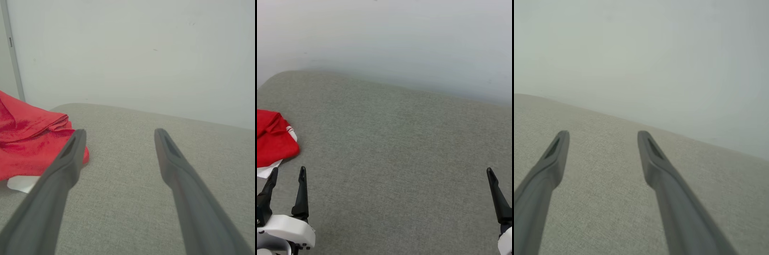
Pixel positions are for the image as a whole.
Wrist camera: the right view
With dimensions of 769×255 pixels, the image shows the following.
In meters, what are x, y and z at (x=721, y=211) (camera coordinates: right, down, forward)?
(0.113, 0.122, 0.277)

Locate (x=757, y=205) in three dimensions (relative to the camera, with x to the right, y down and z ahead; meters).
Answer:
(0.176, 0.120, 0.302)

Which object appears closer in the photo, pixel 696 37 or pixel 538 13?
pixel 696 37

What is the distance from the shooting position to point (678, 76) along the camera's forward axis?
1.879 feet

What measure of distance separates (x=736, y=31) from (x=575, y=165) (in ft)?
1.678

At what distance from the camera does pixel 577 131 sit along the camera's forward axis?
393 millimetres

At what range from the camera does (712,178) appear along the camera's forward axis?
33.5cm

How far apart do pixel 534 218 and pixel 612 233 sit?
0.194 meters

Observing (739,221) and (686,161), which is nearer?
(739,221)

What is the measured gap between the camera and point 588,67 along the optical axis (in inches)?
25.34

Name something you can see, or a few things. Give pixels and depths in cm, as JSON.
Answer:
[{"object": "pale wall", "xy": [659, 53], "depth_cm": 55.6}]

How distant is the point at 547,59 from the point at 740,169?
76.8 cm

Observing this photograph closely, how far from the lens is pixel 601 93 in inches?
26.79

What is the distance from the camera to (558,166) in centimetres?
7.7

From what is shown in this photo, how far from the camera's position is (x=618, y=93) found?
25.92 inches

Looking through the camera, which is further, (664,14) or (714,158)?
(664,14)

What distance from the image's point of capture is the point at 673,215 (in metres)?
0.070

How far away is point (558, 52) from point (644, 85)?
15.11 inches
